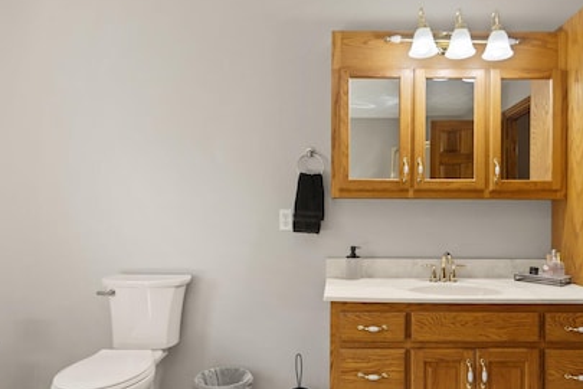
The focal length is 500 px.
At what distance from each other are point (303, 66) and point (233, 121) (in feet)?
1.60

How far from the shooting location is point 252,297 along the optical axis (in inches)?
110

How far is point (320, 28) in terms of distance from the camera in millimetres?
2817

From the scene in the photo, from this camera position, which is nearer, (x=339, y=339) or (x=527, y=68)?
(x=339, y=339)

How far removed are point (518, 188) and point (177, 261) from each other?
1.86 metres

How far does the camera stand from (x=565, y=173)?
2.46 metres

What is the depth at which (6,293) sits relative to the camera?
291cm

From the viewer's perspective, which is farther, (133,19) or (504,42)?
(133,19)

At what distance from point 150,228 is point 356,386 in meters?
1.44

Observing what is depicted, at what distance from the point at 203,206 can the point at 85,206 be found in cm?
65

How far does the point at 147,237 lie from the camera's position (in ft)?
9.35

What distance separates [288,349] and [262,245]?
593mm

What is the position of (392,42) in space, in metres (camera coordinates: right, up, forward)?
(0.52, 0.77, 2.57)

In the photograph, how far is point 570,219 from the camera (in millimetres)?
2438

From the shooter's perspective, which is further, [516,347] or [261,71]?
[261,71]

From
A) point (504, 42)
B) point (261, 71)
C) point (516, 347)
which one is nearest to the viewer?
point (516, 347)

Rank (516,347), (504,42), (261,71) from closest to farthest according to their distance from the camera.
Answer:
(516,347) → (504,42) → (261,71)

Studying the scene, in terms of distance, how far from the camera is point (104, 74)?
290cm

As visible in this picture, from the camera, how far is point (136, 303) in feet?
8.59

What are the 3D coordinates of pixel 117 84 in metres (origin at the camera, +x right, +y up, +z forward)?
(-0.95, 0.60, 2.90)

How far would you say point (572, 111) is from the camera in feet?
7.99

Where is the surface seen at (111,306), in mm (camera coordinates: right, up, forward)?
(-911, -572, 2633)

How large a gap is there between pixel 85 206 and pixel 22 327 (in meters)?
0.75
